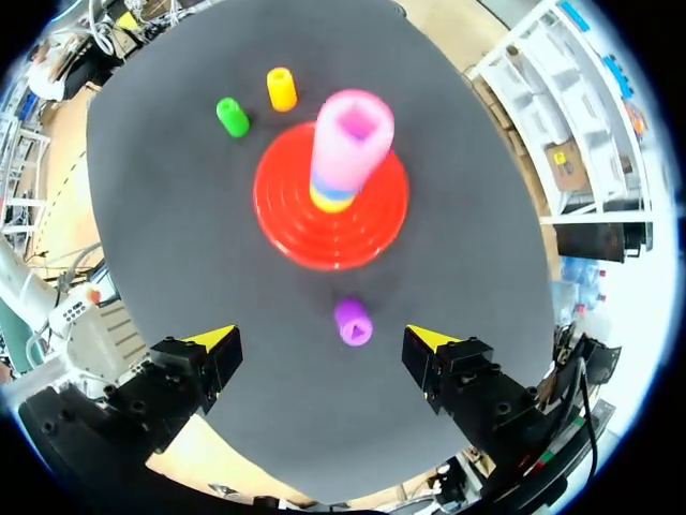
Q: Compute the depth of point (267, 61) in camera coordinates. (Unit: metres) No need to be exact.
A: It's 0.23 metres away.
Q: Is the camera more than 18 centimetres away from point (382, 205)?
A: Yep.
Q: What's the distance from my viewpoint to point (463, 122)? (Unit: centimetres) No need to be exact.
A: Looks like 25 centimetres.
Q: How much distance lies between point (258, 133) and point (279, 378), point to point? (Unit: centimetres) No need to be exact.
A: Just about 31 centimetres.
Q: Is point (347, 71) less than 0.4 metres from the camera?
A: Yep.
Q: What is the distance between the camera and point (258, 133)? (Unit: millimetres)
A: The depth is 240 millimetres.
